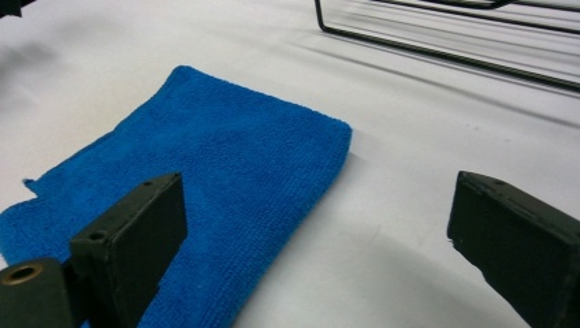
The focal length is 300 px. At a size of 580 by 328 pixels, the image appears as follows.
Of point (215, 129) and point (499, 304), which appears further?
point (215, 129)

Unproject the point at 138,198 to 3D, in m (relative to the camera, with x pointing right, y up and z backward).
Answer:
(-0.038, -0.009, -0.074)

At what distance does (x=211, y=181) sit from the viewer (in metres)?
0.16

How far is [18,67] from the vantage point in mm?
332

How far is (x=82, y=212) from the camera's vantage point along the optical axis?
0.17 m

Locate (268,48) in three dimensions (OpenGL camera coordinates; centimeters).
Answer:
(-1.7, 9.7, -25.0)

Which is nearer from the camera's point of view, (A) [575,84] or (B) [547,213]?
(B) [547,213]

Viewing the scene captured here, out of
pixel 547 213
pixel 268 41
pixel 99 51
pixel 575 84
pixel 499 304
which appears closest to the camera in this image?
pixel 547 213

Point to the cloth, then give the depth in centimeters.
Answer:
(205, 170), 16.5 centimeters

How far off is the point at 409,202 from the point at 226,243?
9.0 cm

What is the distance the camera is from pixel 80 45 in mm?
334

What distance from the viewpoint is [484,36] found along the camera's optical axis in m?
0.20

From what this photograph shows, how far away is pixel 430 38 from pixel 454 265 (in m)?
0.17

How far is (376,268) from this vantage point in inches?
5.09

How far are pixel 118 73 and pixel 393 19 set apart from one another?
25.0 cm

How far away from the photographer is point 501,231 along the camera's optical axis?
74 mm

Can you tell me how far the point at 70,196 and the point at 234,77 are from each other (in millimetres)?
138

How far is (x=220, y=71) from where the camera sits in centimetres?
24.4
